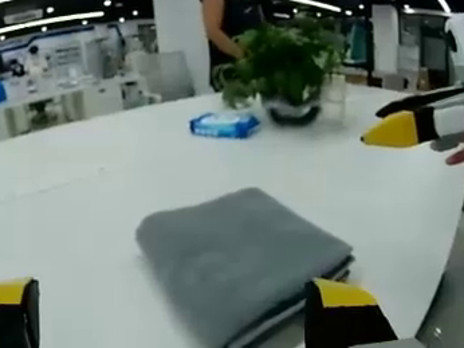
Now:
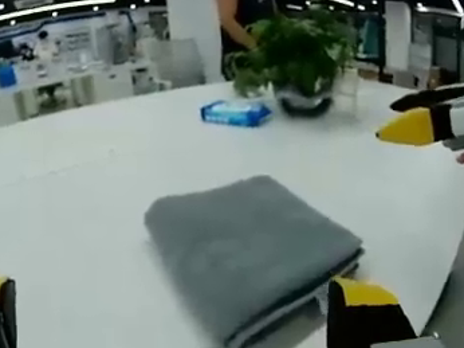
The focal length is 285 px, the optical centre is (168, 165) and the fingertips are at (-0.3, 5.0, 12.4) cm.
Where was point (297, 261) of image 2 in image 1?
[286, 271]
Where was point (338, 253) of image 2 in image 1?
[328, 261]
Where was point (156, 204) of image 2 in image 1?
[147, 220]
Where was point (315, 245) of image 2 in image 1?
[304, 254]
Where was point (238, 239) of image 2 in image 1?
[227, 252]
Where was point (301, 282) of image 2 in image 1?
[290, 292]
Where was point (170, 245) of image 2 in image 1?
[162, 259]
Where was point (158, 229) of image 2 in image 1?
[150, 244]
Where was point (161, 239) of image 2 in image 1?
[152, 254]
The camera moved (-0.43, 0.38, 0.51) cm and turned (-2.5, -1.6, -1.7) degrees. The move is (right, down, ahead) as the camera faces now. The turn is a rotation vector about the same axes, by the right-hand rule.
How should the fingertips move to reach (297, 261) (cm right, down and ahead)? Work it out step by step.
Match in image 1: (286, 271)
Lens distortion: too large to triangulate
Depth by eye ≈ 21.4 cm
Right of the camera ≈ 10.9 cm
Down from the camera ≈ 8.1 cm
From the fingertips = (right, down, depth) − fingertips = (10.9, 8.1, 21.4) − (-0.3, 5.0, 12.4) = (11.2, 3.1, 9.0) cm
If I closed now, would that point be between the fingertips? no
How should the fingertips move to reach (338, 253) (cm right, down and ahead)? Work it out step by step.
Match in image 1: (328, 261)
Lens distortion: too large to triangulate
Depth by eye ≈ 21.5 cm
Right of the camera ≈ 15.3 cm
Down from the camera ≈ 8.0 cm
From the fingertips = (right, down, depth) − fingertips = (15.3, 8.0, 21.5) − (-0.3, 5.0, 12.4) = (15.6, 3.0, 9.1) cm
If I closed now, would that point be between the fingertips? no
